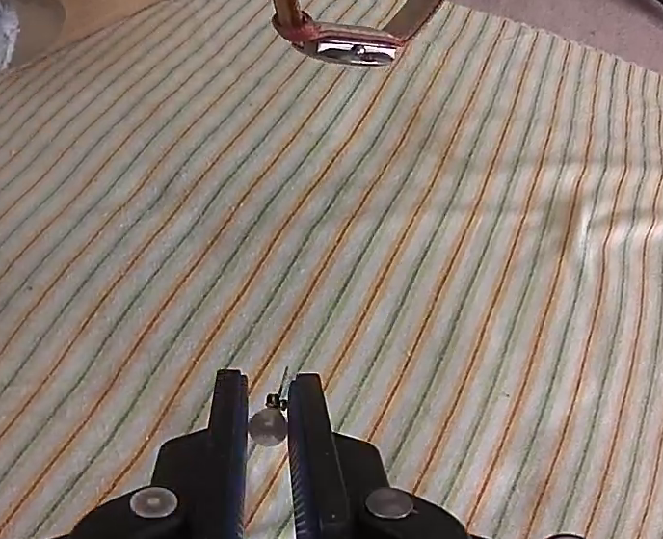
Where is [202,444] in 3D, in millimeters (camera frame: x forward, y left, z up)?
(91, 20, -28)

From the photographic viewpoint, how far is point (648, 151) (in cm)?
24.2

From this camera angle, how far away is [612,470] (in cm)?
16.6

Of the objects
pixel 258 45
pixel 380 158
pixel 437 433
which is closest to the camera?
pixel 437 433

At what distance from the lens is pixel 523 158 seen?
0.23 meters

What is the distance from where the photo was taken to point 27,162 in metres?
0.21

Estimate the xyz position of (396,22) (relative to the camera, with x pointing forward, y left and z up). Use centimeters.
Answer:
(18.3, -2.3, 8.1)

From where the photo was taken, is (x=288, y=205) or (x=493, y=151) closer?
(x=288, y=205)

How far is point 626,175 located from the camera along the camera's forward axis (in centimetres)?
23.2

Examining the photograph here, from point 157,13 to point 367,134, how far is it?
0.13 metres

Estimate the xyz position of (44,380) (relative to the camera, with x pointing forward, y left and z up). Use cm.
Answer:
(16.6, 8.8, -3.6)

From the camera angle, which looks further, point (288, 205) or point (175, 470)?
point (288, 205)

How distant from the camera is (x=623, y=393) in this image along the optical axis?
0.591 feet

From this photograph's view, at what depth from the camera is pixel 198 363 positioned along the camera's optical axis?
17.5 centimetres

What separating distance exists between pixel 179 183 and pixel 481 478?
14.5 centimetres

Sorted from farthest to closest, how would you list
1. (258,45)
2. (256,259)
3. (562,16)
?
(562,16), (258,45), (256,259)

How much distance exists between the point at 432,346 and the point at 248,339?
0.188 ft

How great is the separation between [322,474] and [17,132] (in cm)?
20.6

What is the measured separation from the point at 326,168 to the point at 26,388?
13.2cm

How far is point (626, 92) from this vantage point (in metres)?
0.27

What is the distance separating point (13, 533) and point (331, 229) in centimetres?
14.3

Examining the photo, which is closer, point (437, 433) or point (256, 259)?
point (437, 433)

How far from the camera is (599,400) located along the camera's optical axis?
178mm
